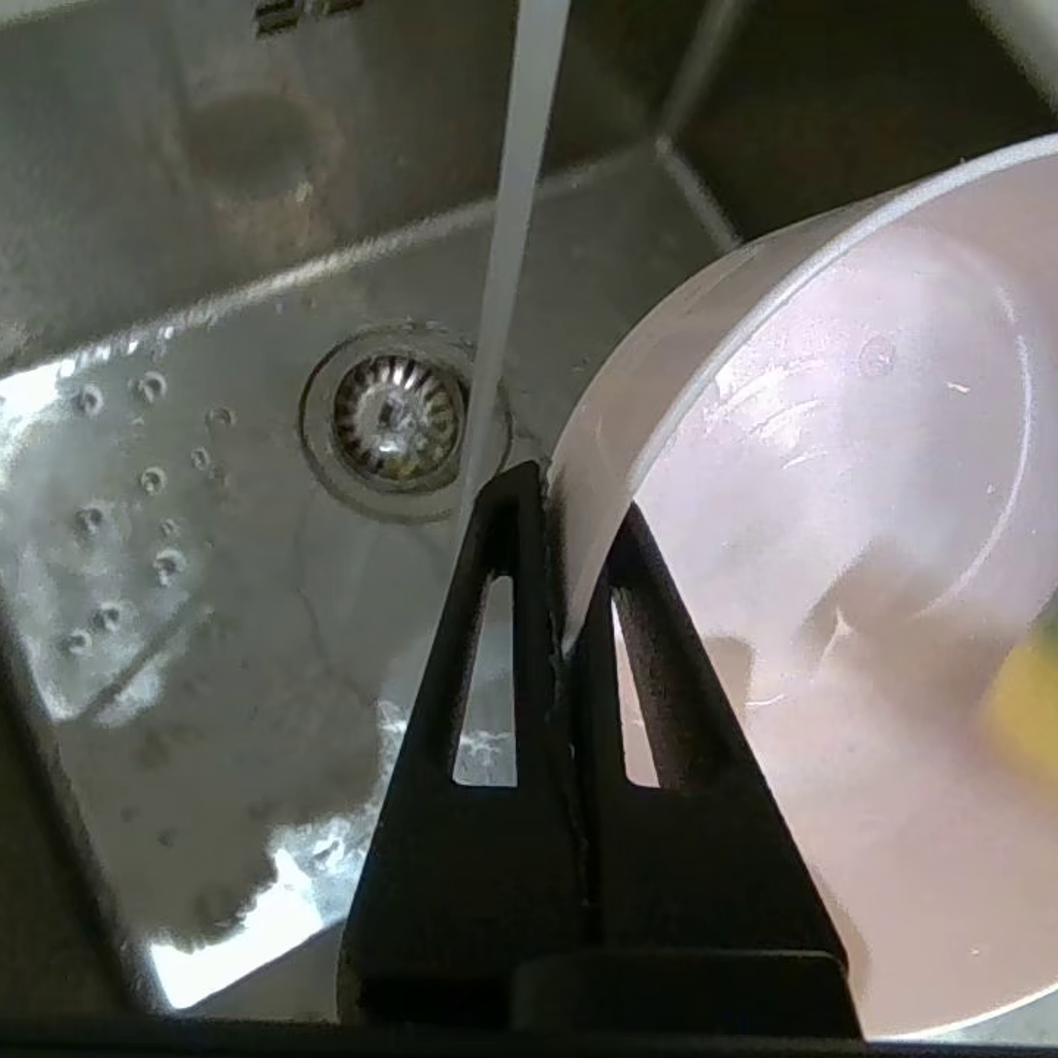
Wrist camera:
how wide is the drain strainer at (387, 387), more than 200 mm?
[A] Yes
[B] No
B
